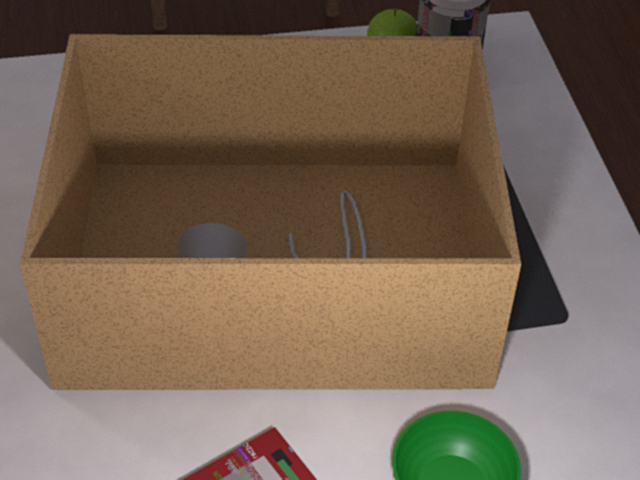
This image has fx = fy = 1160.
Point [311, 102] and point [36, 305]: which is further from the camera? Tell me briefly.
Point [311, 102].

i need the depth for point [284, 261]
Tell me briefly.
It's about 92.5 centimeters away.

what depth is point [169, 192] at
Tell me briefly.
Around 121.3 centimeters.

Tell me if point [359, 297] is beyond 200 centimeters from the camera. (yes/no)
no

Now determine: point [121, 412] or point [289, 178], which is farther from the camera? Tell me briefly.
It would be point [289, 178].

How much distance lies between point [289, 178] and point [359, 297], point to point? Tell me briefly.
Around 30.6 centimeters, point to point.

